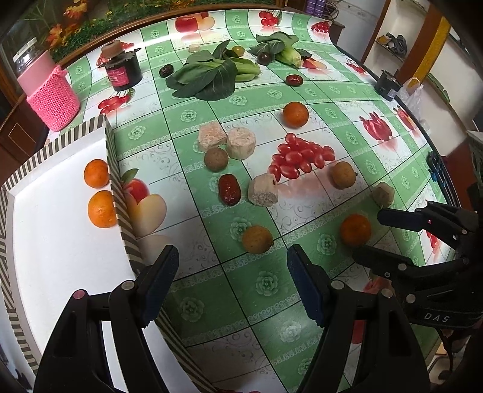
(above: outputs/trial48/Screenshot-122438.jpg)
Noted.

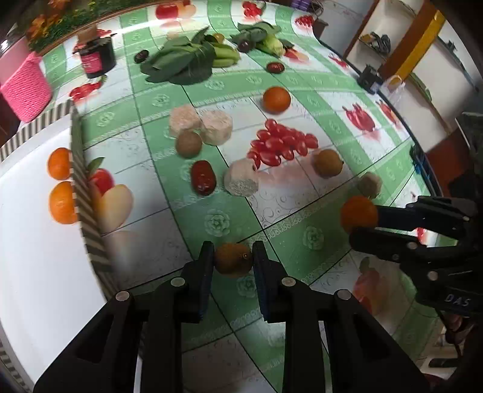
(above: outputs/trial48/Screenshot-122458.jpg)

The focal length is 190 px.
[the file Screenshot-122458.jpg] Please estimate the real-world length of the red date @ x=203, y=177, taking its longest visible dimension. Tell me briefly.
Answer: Around 2.8 centimetres long.
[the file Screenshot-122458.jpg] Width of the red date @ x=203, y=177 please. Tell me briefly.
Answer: 1.9 centimetres wide.
